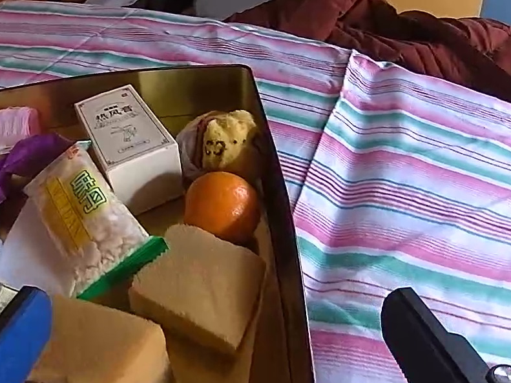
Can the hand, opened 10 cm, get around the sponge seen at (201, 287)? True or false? True
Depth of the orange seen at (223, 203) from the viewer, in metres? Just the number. 0.233
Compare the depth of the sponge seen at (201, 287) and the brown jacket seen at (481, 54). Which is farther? brown jacket
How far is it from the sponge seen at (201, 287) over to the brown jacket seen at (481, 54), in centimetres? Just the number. 53.4
